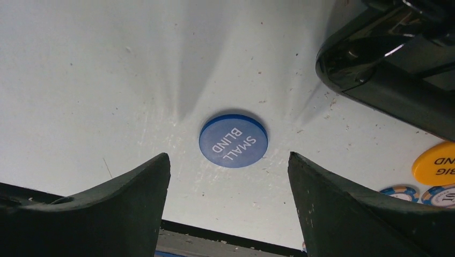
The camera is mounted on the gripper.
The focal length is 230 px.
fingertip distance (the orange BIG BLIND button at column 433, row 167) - 6.2in.
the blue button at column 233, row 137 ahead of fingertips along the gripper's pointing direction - 0.6in.
